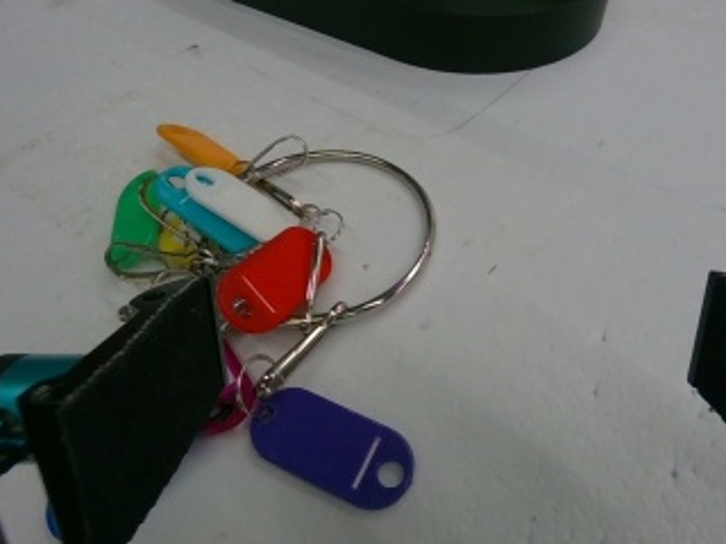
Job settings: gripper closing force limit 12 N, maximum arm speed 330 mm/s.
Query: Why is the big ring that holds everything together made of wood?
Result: It isn't wood; the ring is shiny, silver-colored metal.
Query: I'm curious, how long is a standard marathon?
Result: About 42.2 kilometers.
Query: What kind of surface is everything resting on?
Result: It's all lying on a whitish surface with a few small marks and specks.
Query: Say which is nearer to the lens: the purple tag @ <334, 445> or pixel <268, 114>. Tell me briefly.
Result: The purple tag @ <334, 445>, it seems.
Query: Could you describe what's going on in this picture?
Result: A bunch of colorful plastic key tags hangs from a big metal ring lying on a pale surface. Dark gripper fingers reach in from the left and right edges, and part of a dark object with a rounded edge shows at the top.
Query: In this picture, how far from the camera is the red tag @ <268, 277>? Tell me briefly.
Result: Roughly 6.0 inches.
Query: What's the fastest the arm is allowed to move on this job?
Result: The maximum arm speed is 330 mm/s.
